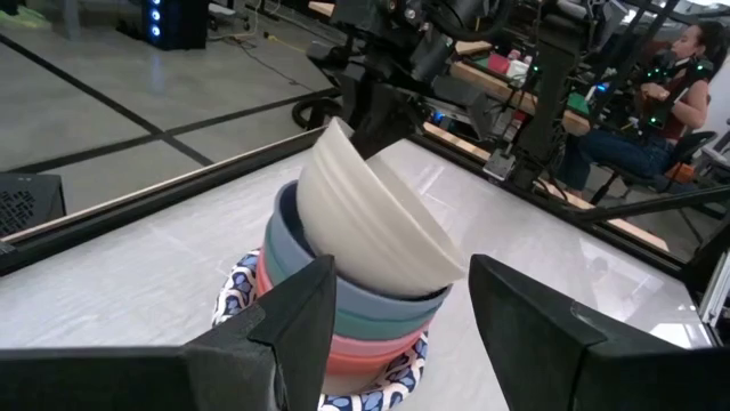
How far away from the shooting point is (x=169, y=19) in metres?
2.908

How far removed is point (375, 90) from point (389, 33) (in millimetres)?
45

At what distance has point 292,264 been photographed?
0.224m

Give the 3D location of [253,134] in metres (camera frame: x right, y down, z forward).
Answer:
(-0.747, -0.491, 2.402)

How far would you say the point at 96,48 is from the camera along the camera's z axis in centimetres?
265.3

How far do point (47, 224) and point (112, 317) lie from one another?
4.90 inches

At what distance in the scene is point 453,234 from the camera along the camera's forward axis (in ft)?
2.016

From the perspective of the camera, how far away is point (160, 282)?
0.360 meters

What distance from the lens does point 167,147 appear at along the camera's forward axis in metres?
1.978

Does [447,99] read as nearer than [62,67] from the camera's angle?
Yes

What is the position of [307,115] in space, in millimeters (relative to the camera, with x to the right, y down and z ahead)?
(-477, -730, 2881)

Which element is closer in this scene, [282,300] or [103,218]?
[282,300]

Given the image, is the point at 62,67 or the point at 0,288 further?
the point at 62,67

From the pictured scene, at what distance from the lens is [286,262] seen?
0.227m

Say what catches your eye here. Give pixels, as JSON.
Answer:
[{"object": "patterned plate", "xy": [245, 299]}]

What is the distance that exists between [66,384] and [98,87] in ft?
9.368

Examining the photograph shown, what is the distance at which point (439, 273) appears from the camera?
230mm

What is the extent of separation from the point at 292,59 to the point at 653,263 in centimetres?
387.4
